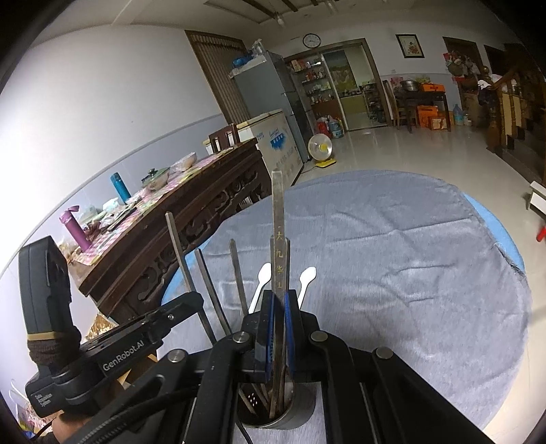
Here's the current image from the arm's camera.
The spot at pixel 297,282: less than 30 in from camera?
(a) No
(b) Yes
(b) Yes

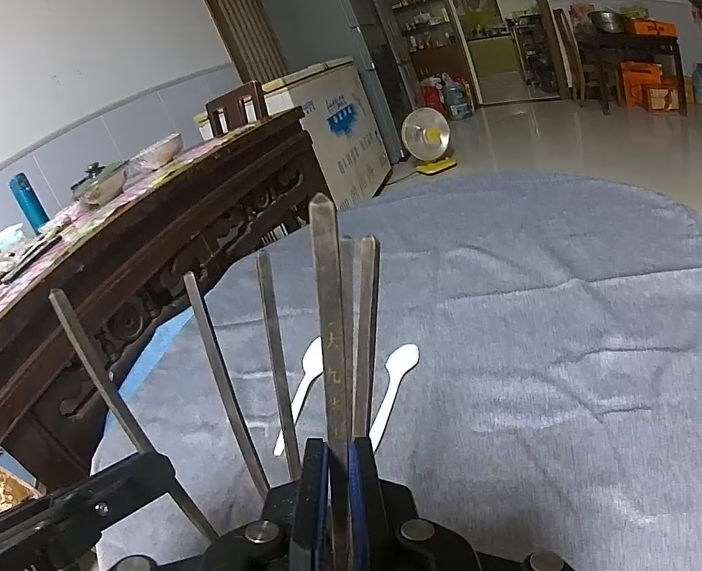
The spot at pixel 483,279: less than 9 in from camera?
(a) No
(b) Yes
(a) No

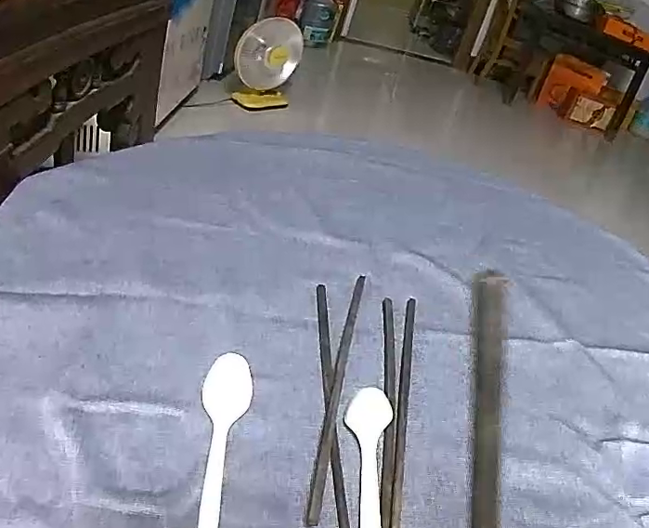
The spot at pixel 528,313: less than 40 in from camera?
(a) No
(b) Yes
(b) Yes

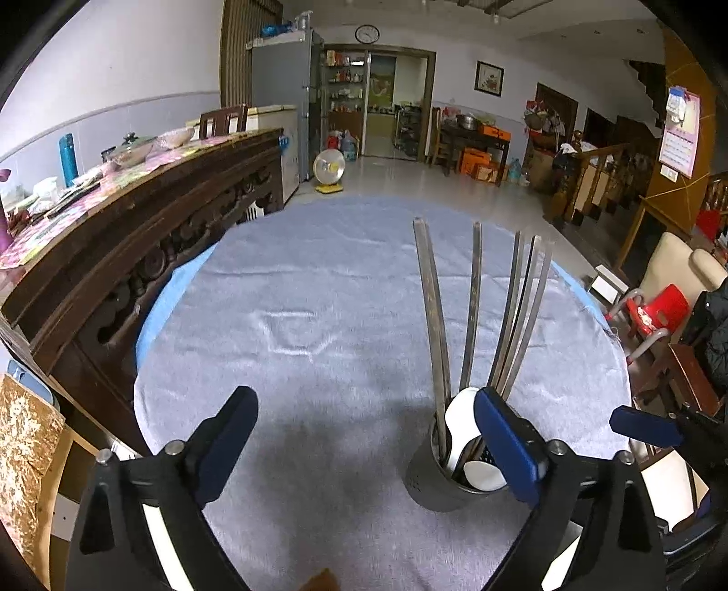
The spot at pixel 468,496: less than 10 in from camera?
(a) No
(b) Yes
(b) Yes

